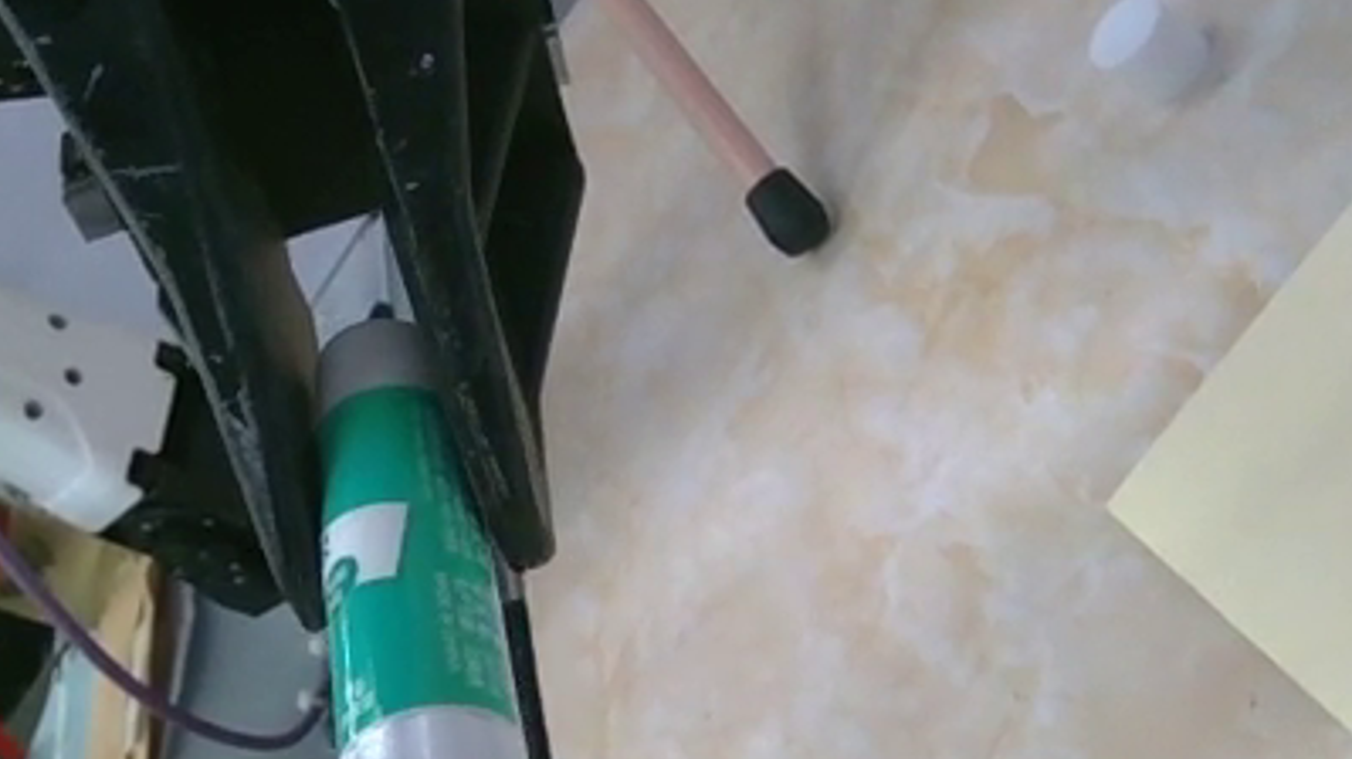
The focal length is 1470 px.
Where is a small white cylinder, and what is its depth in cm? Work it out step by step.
Pixel: (1143, 45)
Edge pixels: (1103, 21), (1203, 71)
Span in the image = sqrt((1203 - 1103)**2 + (71 - 21)**2) = 112 px
Physical span ~ 2.7 cm
Depth = focal length * physical span / span in the image = 1470 * 2.7 / 112 = 35.4 cm
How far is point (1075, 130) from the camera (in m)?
0.392
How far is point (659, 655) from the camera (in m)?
0.485
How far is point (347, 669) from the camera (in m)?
0.154
